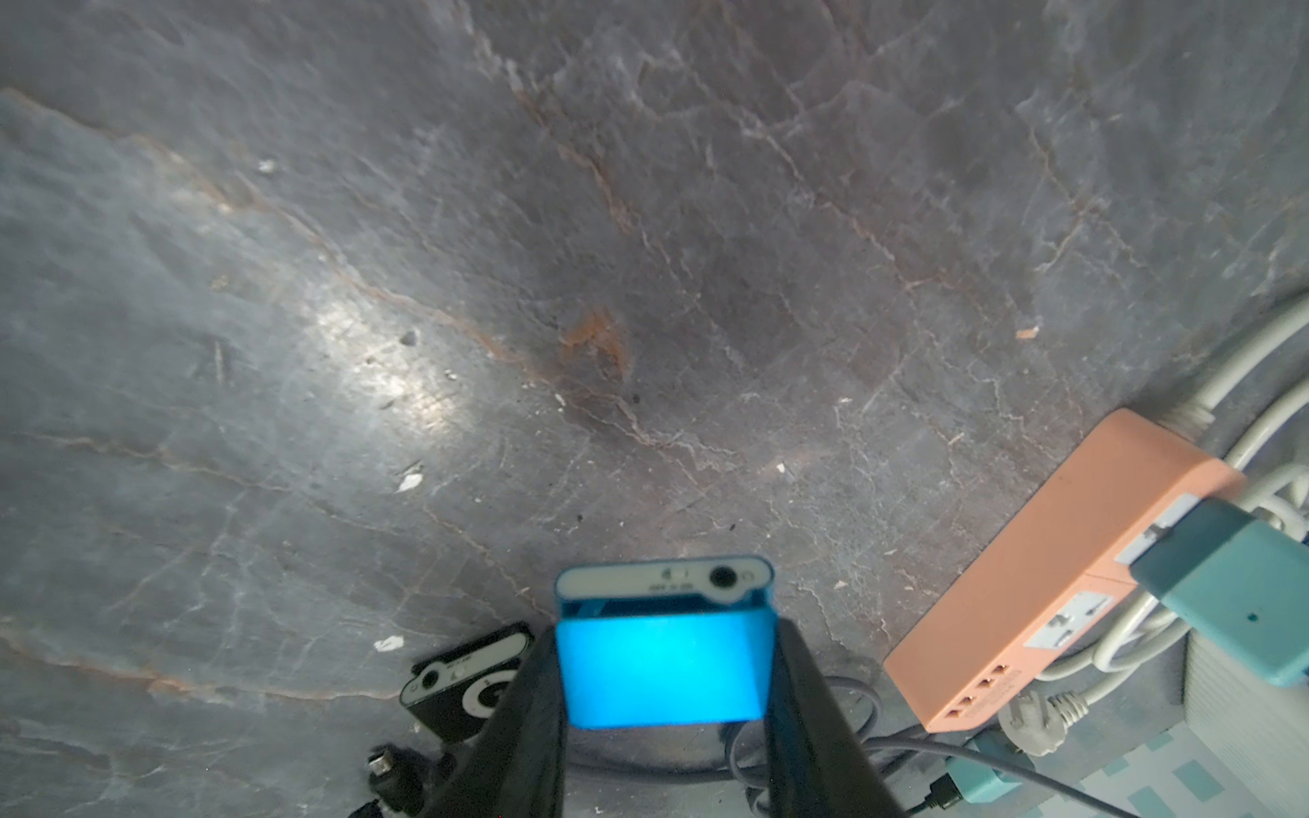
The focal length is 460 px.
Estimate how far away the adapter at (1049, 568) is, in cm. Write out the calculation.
Actual span ≈ 15.2 cm
Edges: (907, 702), (1186, 440)
Apparent span = sqrt((1186 - 907)^2 + (702 - 440)^2) = 383 px
Distance = focal length * actual span / apparent span = 460 * 15.2 / 383 = 18.3 cm
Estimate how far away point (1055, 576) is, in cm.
18.4
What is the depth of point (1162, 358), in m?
0.174
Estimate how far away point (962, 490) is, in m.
0.180
